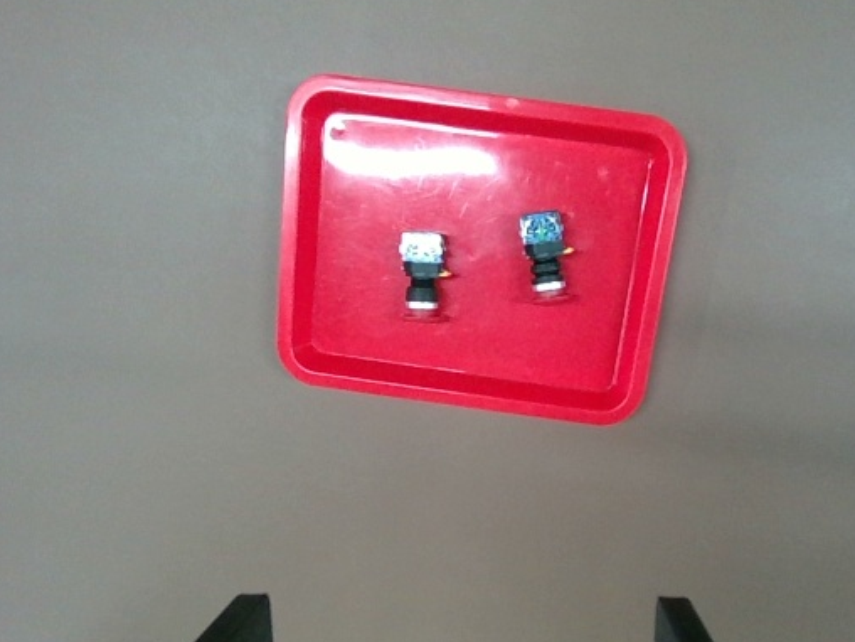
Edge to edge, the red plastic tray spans 33.1 cm.
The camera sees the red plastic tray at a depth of 57.1 cm.
